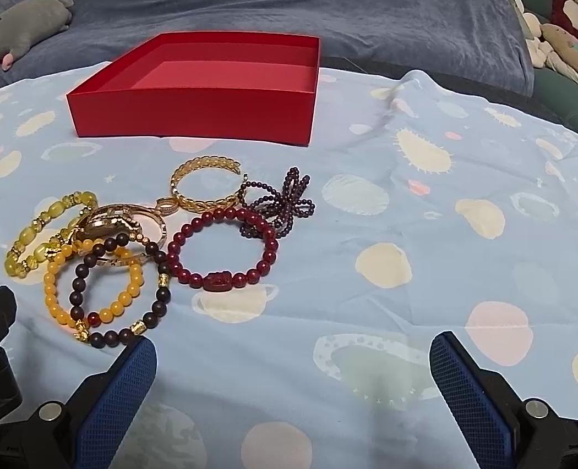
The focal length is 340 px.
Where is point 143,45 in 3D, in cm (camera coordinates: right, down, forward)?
(-20.1, -26.3, 39.0)

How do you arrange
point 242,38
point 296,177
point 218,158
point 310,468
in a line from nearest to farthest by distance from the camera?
point 310,468 < point 296,177 < point 218,158 < point 242,38

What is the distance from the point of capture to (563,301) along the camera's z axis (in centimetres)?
18.4

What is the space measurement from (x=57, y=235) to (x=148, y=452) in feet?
0.528

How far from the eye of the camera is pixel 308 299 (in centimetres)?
18.1

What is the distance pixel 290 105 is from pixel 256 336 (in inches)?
7.44

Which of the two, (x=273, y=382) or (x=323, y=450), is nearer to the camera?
(x=323, y=450)

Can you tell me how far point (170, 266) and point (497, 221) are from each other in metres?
0.244

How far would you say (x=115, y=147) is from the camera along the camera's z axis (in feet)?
0.928

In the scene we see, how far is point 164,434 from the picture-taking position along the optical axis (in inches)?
4.85

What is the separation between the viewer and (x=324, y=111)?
13.90 inches

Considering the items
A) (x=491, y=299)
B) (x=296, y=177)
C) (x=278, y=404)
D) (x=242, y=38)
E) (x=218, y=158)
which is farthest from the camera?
(x=242, y=38)

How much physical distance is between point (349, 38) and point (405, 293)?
0.943 meters

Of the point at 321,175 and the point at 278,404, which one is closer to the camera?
the point at 278,404

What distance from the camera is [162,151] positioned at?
0.278m

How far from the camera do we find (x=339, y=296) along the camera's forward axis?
18.3 cm

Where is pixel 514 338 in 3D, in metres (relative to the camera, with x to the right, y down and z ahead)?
(0.135, 0.061, 0.164)

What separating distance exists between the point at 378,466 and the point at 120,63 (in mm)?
457

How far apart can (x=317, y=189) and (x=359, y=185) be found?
1.31 inches

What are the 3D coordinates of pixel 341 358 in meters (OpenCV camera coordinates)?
(0.025, 0.060, 0.157)

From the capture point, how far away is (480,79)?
3.096 feet

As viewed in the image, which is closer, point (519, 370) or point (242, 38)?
point (519, 370)

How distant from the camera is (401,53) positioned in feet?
2.965
